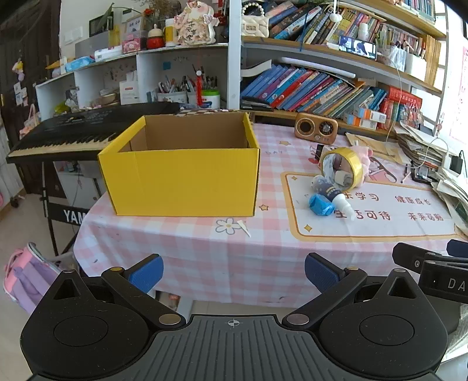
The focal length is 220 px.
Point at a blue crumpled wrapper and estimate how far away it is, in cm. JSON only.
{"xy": [321, 204], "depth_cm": 34.4}
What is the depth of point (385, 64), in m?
0.55
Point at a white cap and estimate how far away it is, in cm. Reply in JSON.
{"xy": [338, 199], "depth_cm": 35.0}
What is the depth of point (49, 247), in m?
1.08
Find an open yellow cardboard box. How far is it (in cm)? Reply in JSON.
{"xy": [181, 182], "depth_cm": 30.0}
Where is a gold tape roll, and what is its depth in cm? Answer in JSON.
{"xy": [342, 167], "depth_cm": 42.1}
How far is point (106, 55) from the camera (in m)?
0.69
